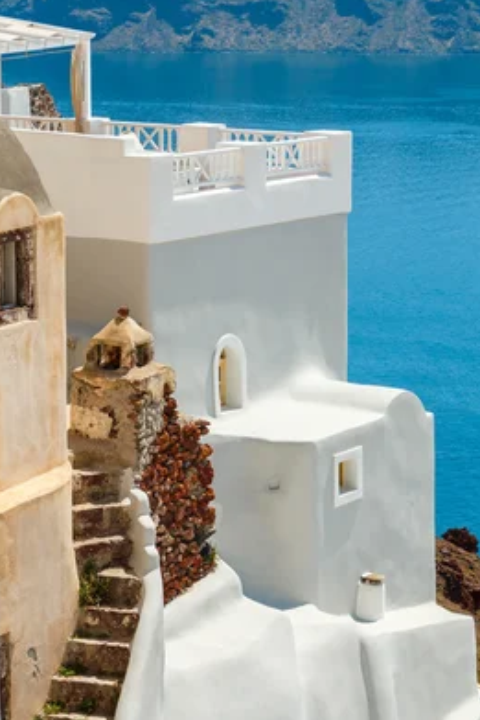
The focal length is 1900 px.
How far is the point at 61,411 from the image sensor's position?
17102mm

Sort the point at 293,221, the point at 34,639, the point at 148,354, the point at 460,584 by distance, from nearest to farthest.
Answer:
1. the point at 34,639
2. the point at 148,354
3. the point at 293,221
4. the point at 460,584

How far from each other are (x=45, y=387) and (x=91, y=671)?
2538 mm

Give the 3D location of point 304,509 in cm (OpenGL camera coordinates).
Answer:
(73, -169, -2162)

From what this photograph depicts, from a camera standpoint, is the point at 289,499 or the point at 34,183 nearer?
the point at 34,183

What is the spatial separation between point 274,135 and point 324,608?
6.37 meters

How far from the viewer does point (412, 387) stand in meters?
69.2

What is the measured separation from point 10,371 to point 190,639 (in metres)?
4.62

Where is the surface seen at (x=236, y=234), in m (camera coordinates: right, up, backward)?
(-0.04, 1.45, -22.00)

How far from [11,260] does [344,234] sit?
8.30 m

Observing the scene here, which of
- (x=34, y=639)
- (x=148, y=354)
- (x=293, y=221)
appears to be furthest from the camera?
(x=293, y=221)

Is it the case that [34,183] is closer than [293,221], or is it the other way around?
[34,183]

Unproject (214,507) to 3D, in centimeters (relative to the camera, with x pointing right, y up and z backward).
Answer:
(-28, -162, -2102)

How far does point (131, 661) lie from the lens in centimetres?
1656

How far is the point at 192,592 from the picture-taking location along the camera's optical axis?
1994 centimetres

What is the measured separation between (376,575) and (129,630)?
238 inches

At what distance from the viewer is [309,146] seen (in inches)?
929

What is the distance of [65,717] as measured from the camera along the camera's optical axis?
53.4 feet

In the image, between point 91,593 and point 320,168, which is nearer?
point 91,593

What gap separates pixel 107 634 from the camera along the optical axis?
1706cm

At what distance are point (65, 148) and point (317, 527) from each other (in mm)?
5149

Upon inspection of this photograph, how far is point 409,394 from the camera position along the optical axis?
2290 centimetres

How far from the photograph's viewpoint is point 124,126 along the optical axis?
24.0 metres
